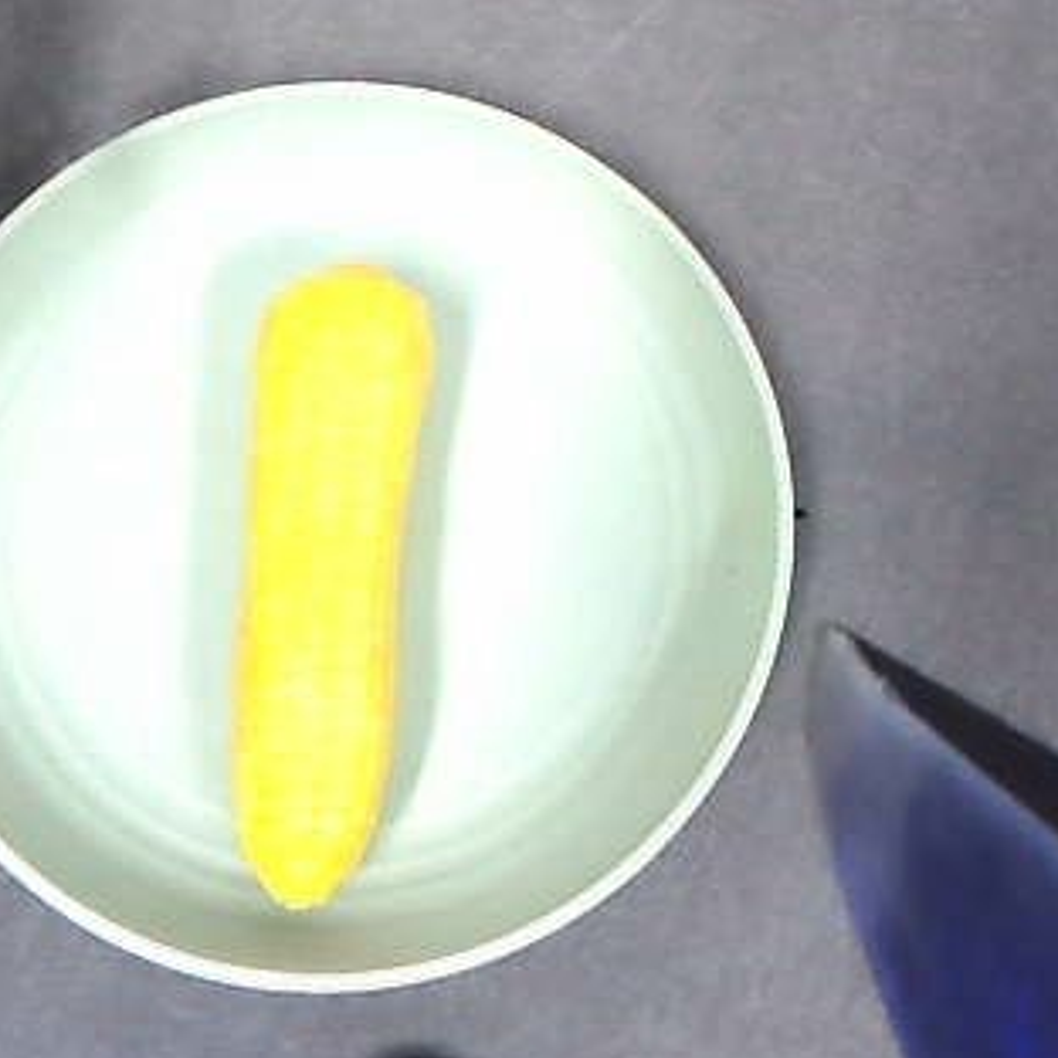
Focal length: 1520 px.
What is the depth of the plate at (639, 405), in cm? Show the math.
Physical span ~ 19.9 cm
Opposite edges: (139, 126), (531, 942)
Span in the image = sqrt((531 - 139)**2 + (942 - 126)**2) = 905 px
Depth = focal length * physical span / span in the image = 1520 * 19.9 / 905 = 33.4 cm
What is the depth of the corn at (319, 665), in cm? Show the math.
Physical span ~ 13.3 cm
Opposite edges: (301, 908), (350, 265)
Span in the image = sqrt((350 - 301)**2 + (908 - 265)**2) = 645 px
Depth = focal length * physical span / span in the image = 1520 * 13.3 / 645 = 31.3 cm
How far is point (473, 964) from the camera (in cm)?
32.6
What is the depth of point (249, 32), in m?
0.395
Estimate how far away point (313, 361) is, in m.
0.324
